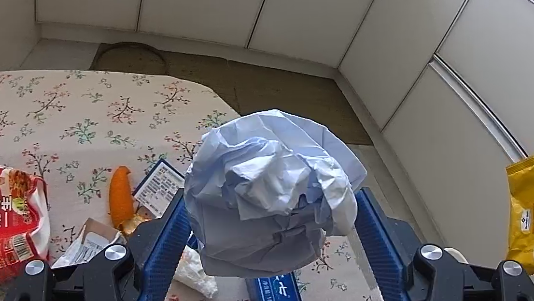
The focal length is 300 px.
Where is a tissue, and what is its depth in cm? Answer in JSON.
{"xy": [271, 182], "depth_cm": 8.3}
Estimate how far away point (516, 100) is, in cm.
52.7
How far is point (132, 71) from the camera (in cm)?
87.4
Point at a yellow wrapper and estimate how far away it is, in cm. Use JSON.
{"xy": [523, 193], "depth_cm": 23.8}
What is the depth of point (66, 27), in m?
0.829
